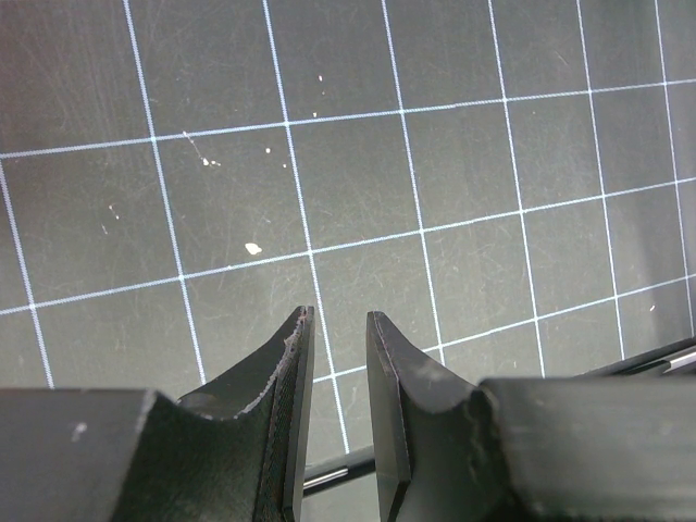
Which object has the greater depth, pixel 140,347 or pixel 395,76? Pixel 395,76, I'd say.
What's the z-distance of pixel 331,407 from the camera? I'd estimate 0.370 meters.
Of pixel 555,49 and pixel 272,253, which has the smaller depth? Looks like pixel 272,253.
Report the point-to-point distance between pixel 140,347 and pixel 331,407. Close to 0.162 meters.
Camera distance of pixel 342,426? Roughly 0.373 meters.
